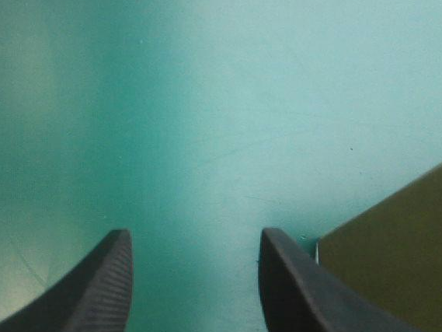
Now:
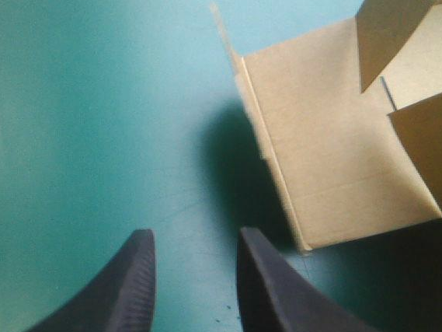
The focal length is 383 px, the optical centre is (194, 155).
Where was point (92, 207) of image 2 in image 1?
[138, 144]
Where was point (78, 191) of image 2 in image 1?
[125, 127]
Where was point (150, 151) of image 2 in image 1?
[198, 90]
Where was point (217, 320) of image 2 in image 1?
hidden
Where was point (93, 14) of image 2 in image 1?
out of view
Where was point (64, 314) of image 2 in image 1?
on the gripper
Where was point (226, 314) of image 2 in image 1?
hidden
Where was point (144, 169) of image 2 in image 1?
[190, 109]
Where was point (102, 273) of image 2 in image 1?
on the gripper
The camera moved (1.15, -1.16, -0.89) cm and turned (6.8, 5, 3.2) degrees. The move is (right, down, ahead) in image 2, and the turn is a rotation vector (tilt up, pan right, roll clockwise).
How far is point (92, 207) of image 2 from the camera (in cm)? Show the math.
In image 1: (138, 144)
Lens distortion: small
With the camera's turn undone = (138, 144) rotated by (-6.8, -5, -3.2) degrees = (104, 194)
Disparity in y = 194 - 207 = -13 px
Pixels from centre = 194 - 155 = 39 px
Depth = (focal length · move down - pixels from centre · move ahead) / disparity = (383 · (-1.16) - 39 · (-0.89)) / (-13) = (-444.28 - (-34.71)) / (-13) = -409.57 / (-13) = 31.5 cm
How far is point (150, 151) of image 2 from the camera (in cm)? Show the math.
In image 1: (198, 90)
Lens distortion: small
With the camera's turn undone = (198, 90) rotated by (-6.8, -5, -3.2) degrees = (162, 137)
Disparity in y = 137 - 151 = -14 px
Pixels from centre = 137 - 155 = -18 px
Depth = (focal length · move down - pixels from centre · move ahead) / disparity = (383 · (-1.16) - (-18) · (-0.89)) / (-14) = (-444.28 - 16.02) / (-14) = -460.3 / (-14) = 32.9 cm
